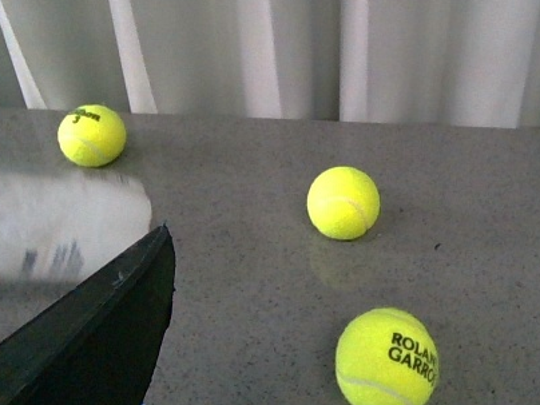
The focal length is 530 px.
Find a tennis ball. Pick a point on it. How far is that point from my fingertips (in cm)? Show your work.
Where the fingertips would meet: pixel (386, 245), depth ≈ 10.0 cm
Tennis ball: pixel (386, 358), depth ≈ 32.9 cm
Forward = object depth - fingertip depth = 32.9 - 10.0 = 22.9 cm
Right of the fingertips ≈ 1.9 cm
Down from the fingertips ≈ 12.2 cm
Total distance = √(forward² + right² + down²) = √(22.9² + 1.9² + 12.2²) = 26.0 cm
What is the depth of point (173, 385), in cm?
37.2
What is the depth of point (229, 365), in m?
0.386
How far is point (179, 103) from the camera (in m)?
0.722
